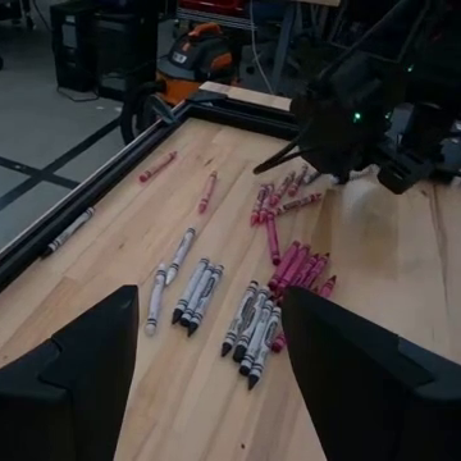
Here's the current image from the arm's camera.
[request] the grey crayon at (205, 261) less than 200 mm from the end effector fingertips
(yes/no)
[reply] no
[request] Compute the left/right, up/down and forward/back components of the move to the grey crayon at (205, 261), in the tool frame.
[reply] 14 mm right, then 113 mm down, then 286 mm forward
